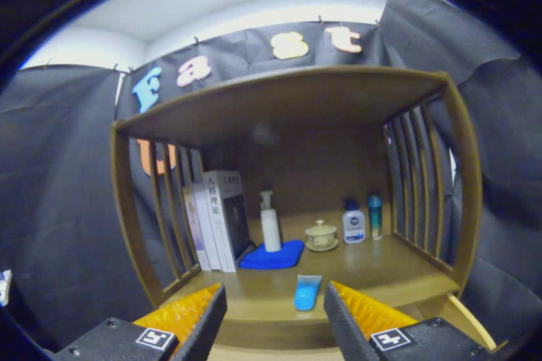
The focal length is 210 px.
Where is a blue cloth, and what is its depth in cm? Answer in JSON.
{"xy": [261, 260], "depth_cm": 46.7}
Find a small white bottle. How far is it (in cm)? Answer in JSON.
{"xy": [353, 217], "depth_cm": 51.3}
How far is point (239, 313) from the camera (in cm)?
28.2
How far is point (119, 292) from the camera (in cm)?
79.2
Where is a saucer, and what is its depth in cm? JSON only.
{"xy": [315, 249], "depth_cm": 51.0}
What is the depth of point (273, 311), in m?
0.28
